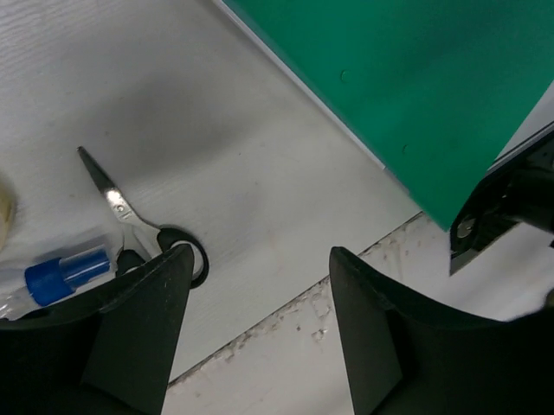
the scissors at (130, 220) distance along gripper axis: 41 mm.
lateral correction for the scissors at (130, 220): Left.
left or right the blue-capped marker at (65, 272): Left.
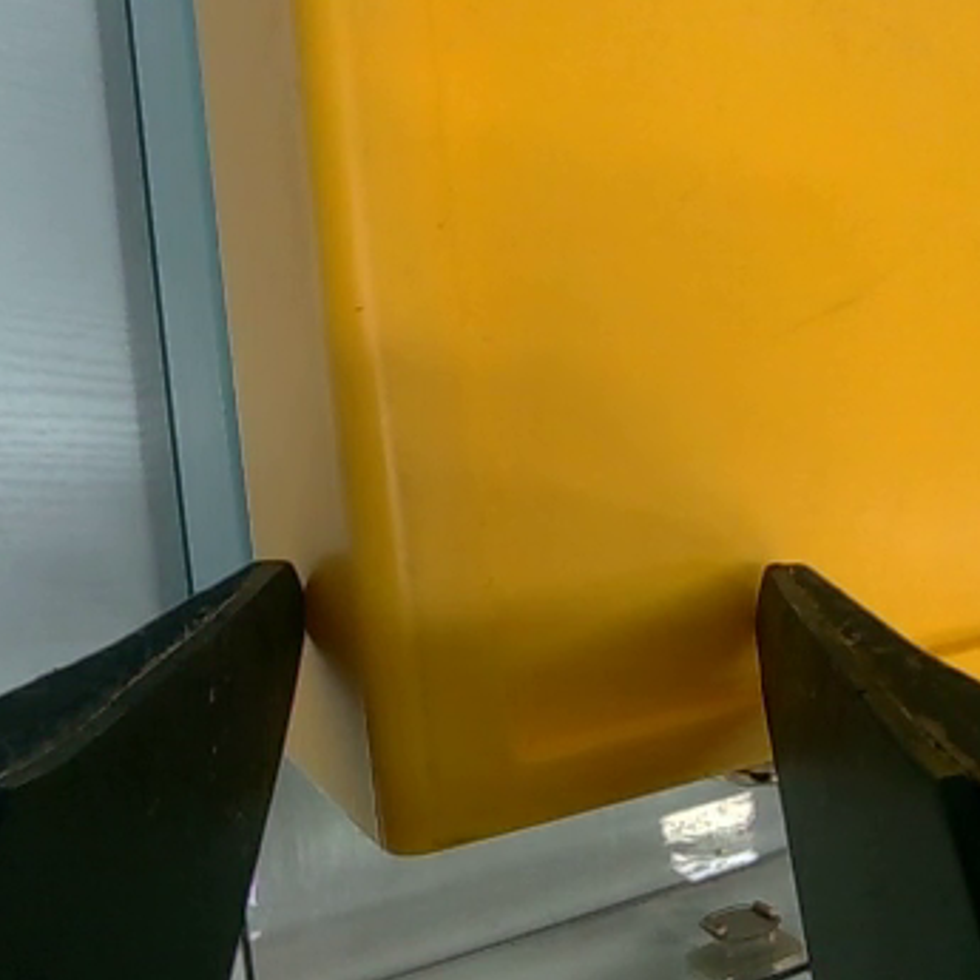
the yellow box at (751, 186) distance along gripper axis: 38 mm.
lateral correction for the yellow box at (751, 186): Right.
